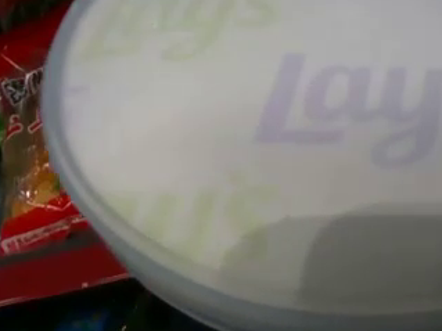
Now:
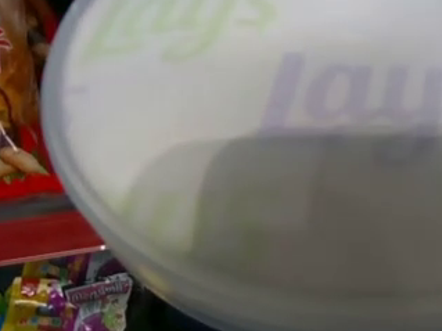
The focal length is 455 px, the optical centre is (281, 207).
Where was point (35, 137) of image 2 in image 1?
hidden
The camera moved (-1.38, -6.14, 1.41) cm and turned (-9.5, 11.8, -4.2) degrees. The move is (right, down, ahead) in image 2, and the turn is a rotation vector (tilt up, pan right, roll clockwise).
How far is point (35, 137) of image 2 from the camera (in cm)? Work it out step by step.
In image 1: hidden, so can't triangulate
Estimated depth ≈ 37.0 cm
